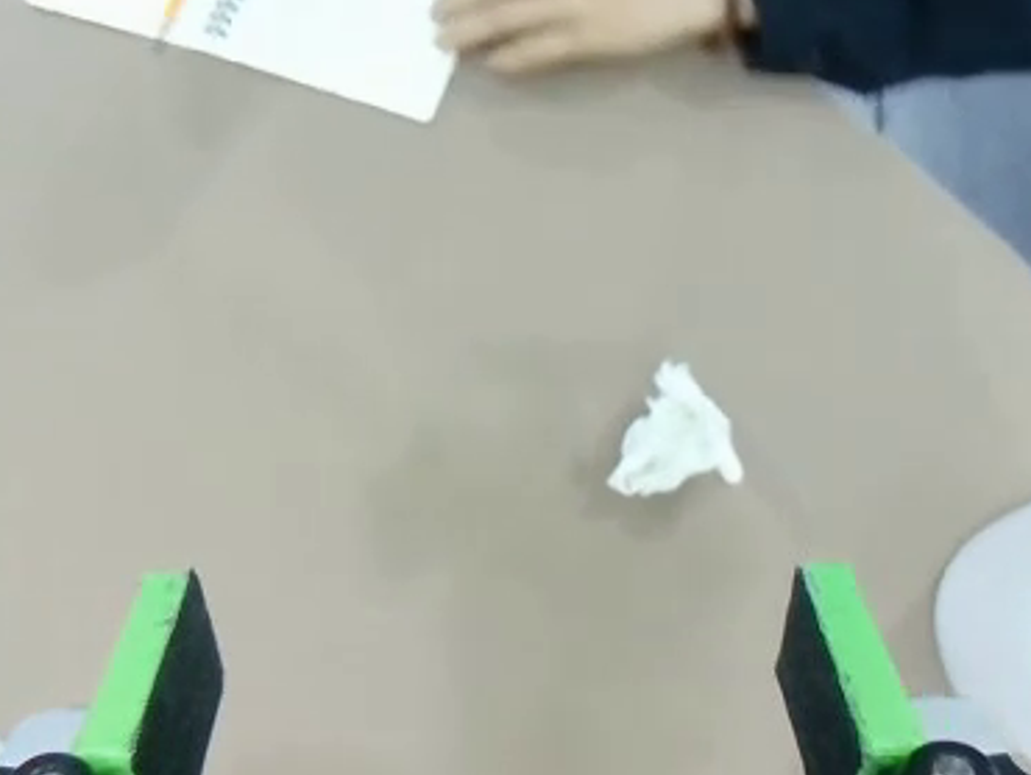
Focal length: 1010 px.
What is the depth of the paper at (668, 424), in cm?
51.8
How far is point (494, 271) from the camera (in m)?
0.529
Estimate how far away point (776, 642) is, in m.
0.510
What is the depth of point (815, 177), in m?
0.541
